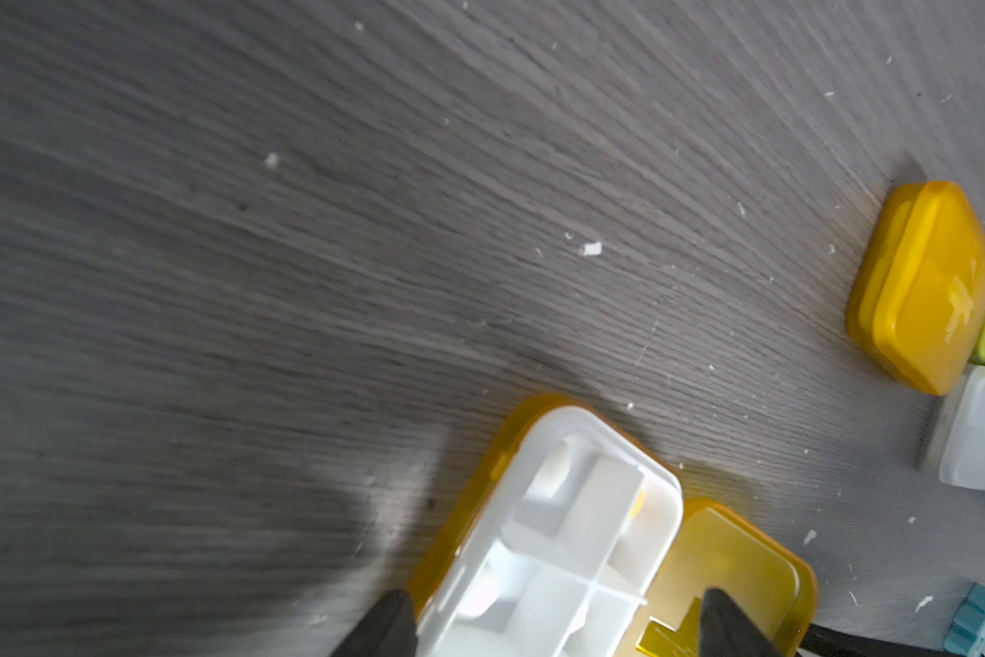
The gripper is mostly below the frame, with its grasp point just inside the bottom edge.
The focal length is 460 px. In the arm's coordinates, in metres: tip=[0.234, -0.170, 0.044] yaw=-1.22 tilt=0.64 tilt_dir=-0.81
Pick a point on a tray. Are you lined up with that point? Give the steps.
Tray: at (544, 588)
Where the gripper would land if it went straight down: (498, 566)
Offset right in the picture ≈ 0.012 m
Offset up in the picture ≈ -0.009 m
Picture right, in the arm's axes = (cos(yaw), sin(yaw)) = (cos(-1.22), sin(-1.22)) = (0.344, -0.939)
Picture up, in the arm's axes = (-sin(yaw), cos(yaw)) = (0.939, 0.344)
Move = offset right × picture right + offset up × picture up = 0.012 × (0.344, -0.939) + (-0.009) × (0.939, 0.344) = (-0.004, -0.014) m
Goal = tip + move = (0.234, -0.170) + (-0.004, -0.014) = (0.230, -0.184) m
Distance to move = √((-0.004)² + (-0.014)²) = 0.015 m
Lined up (within 0.02 m)? 0.015 < 0.02, so yes
